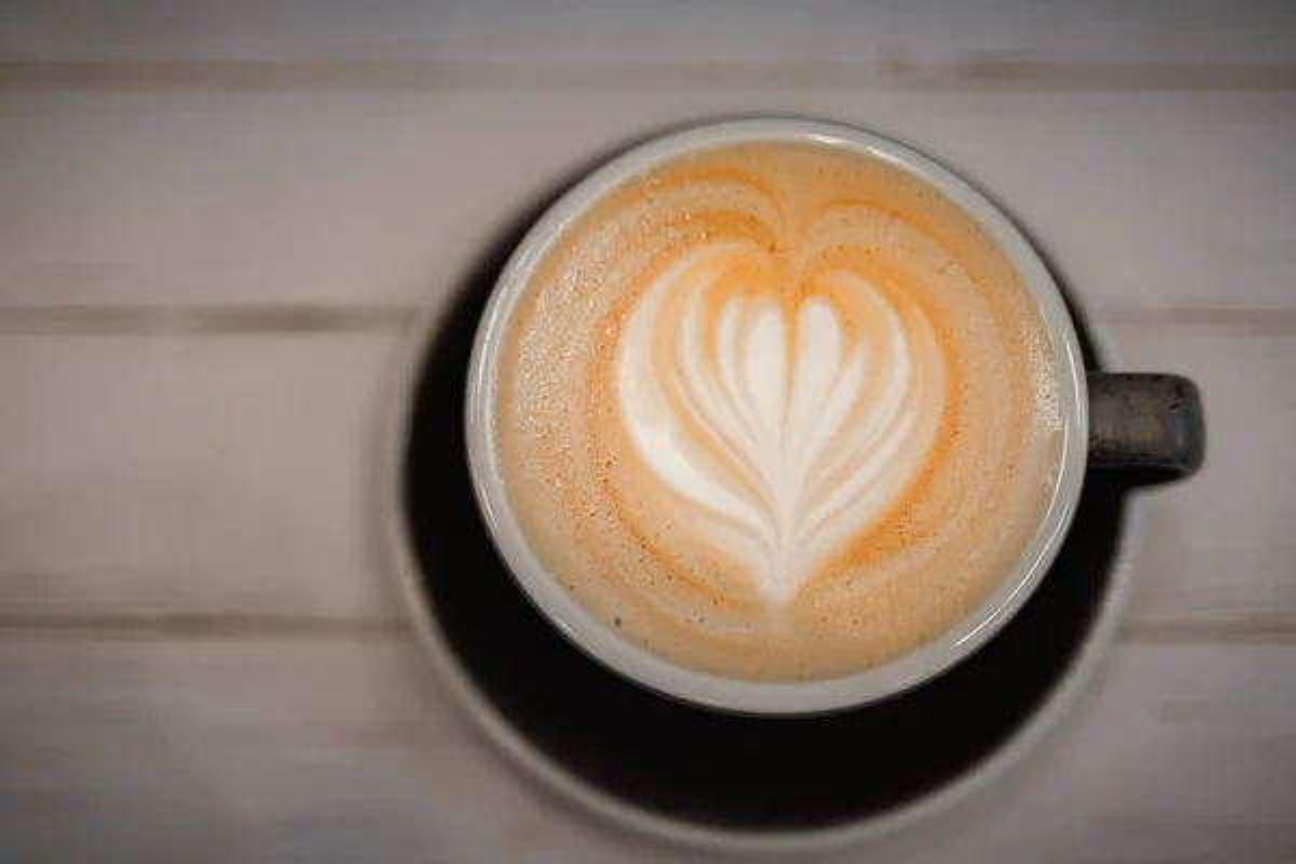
From where this photo was taken, how far away is the surface at [545, 307], in cm?

30.4

What's the camera's distance to the surface at [461, 20], in cm?

37.1

how far away is the saucer located at [696, 744] from the camera in this shot
Answer in cm.

31.0

What's the depth of the coffee cup located at [789, 417] in this frame, in cm?

30.0

